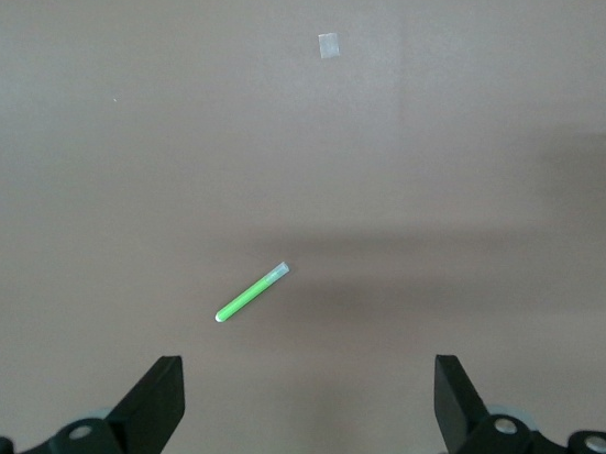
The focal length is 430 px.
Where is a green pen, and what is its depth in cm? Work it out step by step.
Position in the image: (253, 291)
Edges: (215, 320), (287, 265)
Apparent span = sqrt((287 - 215)^2 + (320 - 265)^2) = 91 px
True span: about 13.7 cm
Depth = focal length * true span / apparent span = 430 * 13.7 / 91 = 64.7 cm
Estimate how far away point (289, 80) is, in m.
0.562
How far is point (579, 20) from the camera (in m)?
0.523
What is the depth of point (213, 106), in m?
0.576
